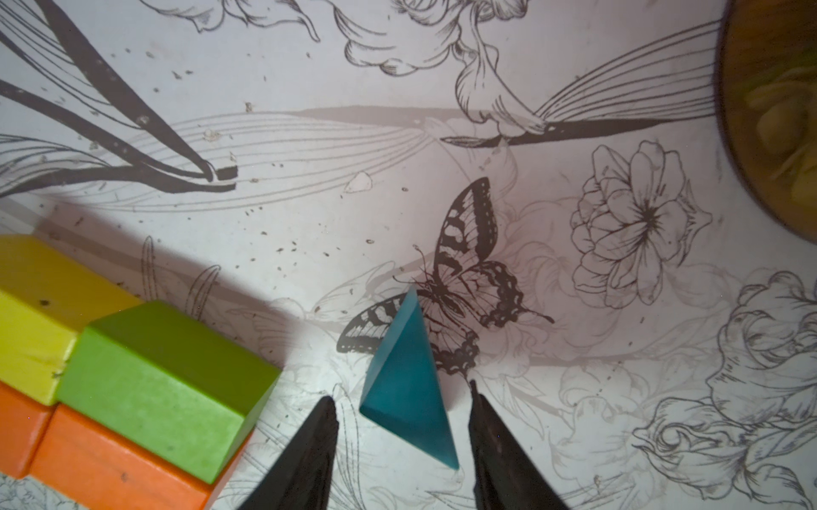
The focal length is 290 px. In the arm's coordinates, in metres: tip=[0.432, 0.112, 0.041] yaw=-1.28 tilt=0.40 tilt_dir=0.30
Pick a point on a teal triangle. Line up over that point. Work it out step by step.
Teal triangle: pixel (401, 402)
Spot straight below the gripper: (403, 413)
Offset right in the image: about -0.001 m
Offset up in the image: about 0.003 m
Image right, in the arm's axes = (cos(yaw), sin(yaw)) = (cos(-1.28), sin(-1.28)) = (0.287, -0.958)
Image up, in the arm's axes = (-sin(yaw), cos(yaw)) = (0.958, 0.287)
Move = offset right * image right + offset up * image up = -0.001 * (0.287, -0.958) + 0.003 * (0.958, 0.287) = (0.003, 0.002) m
Goal = tip + move = (0.432, 0.112) + (0.003, 0.002) = (0.435, 0.114) m
Distance to move = sqrt(0.003^2 + 0.002^2) = 0.004 m
Lined up before moving (within 0.02 m)? 0.004 < 0.02, so yes
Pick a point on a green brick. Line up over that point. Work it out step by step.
Green brick: pixel (157, 378)
Spot straight below the gripper: (403, 413)
Offset right in the image: about -0.084 m
Offset up in the image: about 0.009 m
Image right, in the arm's axes = (cos(yaw), sin(yaw)) = (cos(-1.28), sin(-1.28)) = (0.287, -0.958)
Image up, in the arm's axes = (-sin(yaw), cos(yaw)) = (0.958, 0.287)
Move = offset right * image right + offset up * image up = -0.084 * (0.287, -0.958) + 0.009 * (0.958, 0.287) = (-0.015, 0.083) m
Goal = tip + move = (0.432, 0.112) + (-0.015, 0.083) = (0.417, 0.195) m
Distance to move = sqrt((-0.015)^2 + 0.083^2) = 0.084 m
Lined up before moving (within 0.02 m)? 0.084 >= 0.02, so no
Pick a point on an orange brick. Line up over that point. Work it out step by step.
Orange brick: pixel (89, 463)
Spot straight below the gripper: (403, 413)
Offset right in the image: about -0.110 m
Offset up in the image: about -0.020 m
Image right, in the arm's axes = (cos(yaw), sin(yaw)) = (cos(-1.28), sin(-1.28)) = (0.287, -0.958)
Image up, in the arm's axes = (-sin(yaw), cos(yaw)) = (0.958, 0.287)
Move = offset right * image right + offset up * image up = -0.110 * (0.287, -0.958) + (-0.020) * (0.958, 0.287) = (-0.051, 0.100) m
Goal = tip + move = (0.432, 0.112) + (-0.051, 0.100) = (0.381, 0.212) m
Distance to move = sqrt((-0.051)^2 + 0.100^2) = 0.112 m
Lined up before moving (within 0.02 m)? 0.112 >= 0.02, so no
